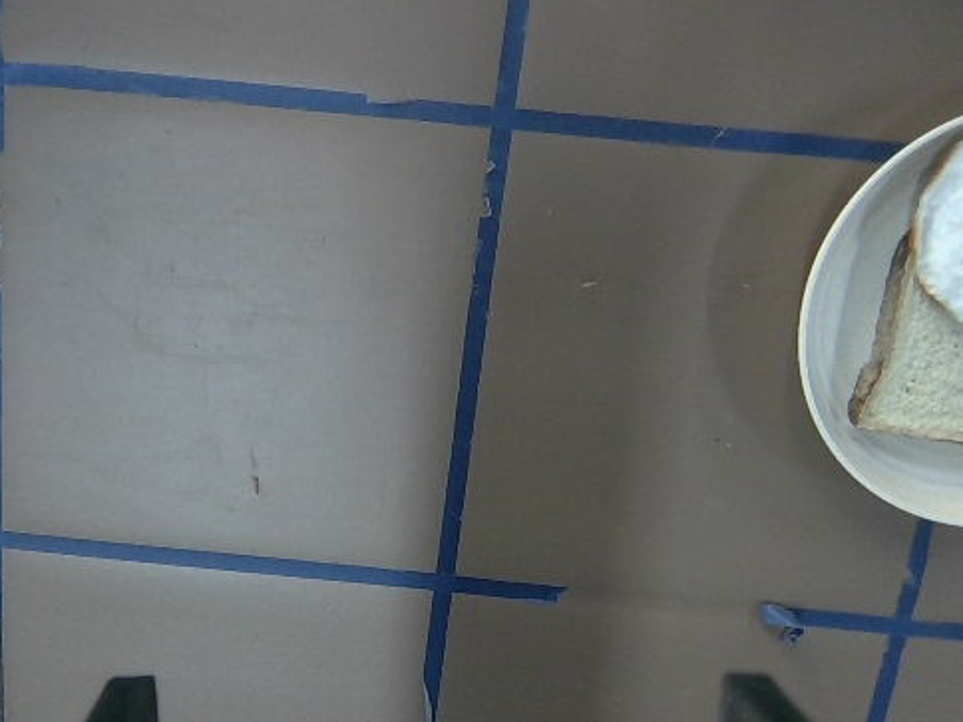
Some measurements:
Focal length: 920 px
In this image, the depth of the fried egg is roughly 40.6 centimeters.
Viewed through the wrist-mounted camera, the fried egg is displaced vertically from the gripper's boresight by 9.6 centimeters up.
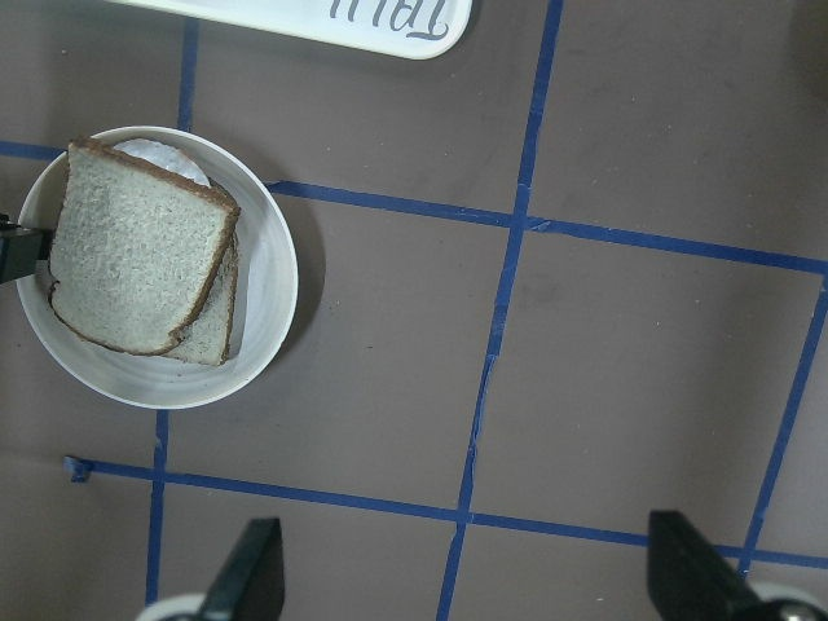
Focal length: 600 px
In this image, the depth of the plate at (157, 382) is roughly 45.1 centimeters.
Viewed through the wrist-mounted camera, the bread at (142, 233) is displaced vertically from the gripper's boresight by 8.2 centimeters up.
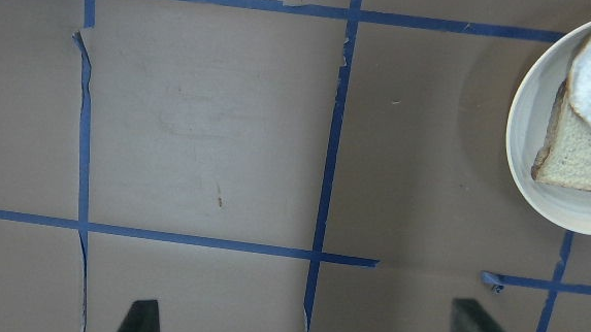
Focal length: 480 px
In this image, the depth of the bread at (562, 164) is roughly 42.6 centimeters.
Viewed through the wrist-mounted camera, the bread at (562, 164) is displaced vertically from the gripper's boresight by 0.5 centimeters up.
